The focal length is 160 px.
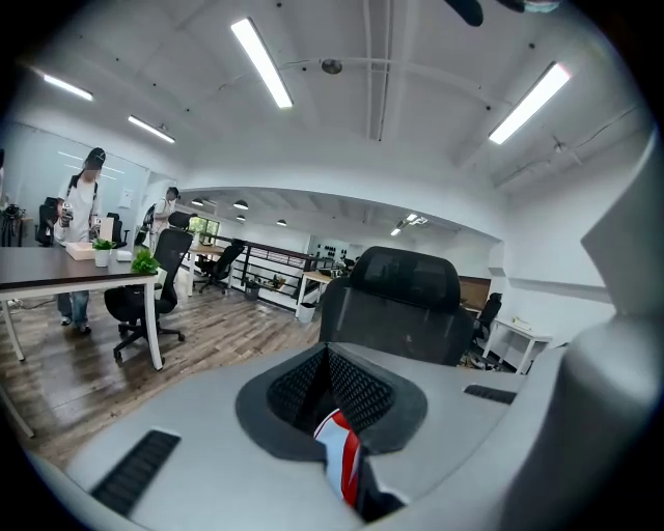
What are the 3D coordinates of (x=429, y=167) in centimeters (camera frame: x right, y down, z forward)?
(177.3, -177.4, 228.2)

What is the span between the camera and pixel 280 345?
5.287 feet

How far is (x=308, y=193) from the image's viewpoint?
107.74 inches

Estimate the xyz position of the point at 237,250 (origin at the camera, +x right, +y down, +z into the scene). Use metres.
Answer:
(-1.620, -0.262, 2.476)

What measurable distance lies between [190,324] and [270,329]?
98.7cm

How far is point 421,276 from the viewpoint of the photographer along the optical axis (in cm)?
45.9

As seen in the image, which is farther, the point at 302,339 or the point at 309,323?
the point at 309,323

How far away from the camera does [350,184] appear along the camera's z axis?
252.5 cm

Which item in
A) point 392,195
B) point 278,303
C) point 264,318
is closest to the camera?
point 264,318

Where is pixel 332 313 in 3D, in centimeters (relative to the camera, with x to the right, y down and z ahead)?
(0.7, 17.2, 54.2)

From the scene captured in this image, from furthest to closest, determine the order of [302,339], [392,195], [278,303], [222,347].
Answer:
[278,303] → [392,195] → [302,339] → [222,347]

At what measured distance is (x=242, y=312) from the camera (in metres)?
2.122

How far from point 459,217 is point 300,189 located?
2870 millimetres

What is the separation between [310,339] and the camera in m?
1.936

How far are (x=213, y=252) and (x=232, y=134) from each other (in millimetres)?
3133

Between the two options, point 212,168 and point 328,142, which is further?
point 212,168

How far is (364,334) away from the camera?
494 mm

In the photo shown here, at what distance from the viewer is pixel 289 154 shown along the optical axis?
2713 mm

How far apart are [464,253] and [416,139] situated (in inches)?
123.12

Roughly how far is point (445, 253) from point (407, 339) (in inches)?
201.91

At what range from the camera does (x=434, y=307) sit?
43.9cm

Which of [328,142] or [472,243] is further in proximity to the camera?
[472,243]

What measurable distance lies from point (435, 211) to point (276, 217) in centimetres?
568.8
